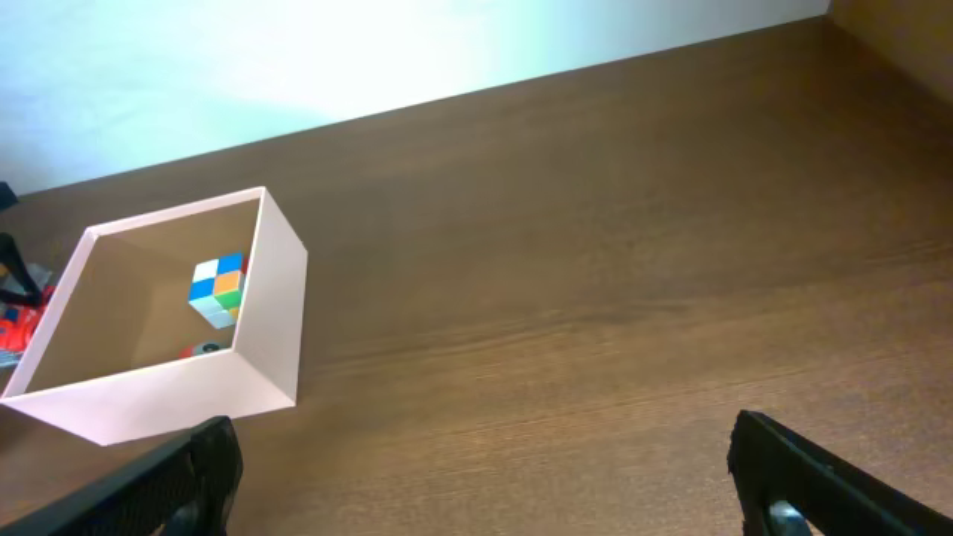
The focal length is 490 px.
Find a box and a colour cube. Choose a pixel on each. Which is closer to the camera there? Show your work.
Box: at (104, 381), depth ≈ 35.7 cm
Colour cube: at (216, 291), depth ≈ 46.2 cm
Depths: 35.7 < 46.2
Answer: box
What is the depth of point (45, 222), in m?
0.674
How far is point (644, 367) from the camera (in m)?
0.401
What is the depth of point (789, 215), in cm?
47.3
